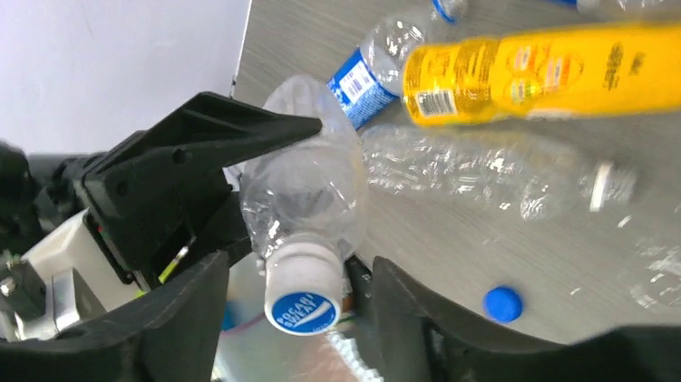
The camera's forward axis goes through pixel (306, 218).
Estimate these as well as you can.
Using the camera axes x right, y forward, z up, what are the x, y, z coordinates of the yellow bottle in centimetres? (17.3, 22.3, 8.5)
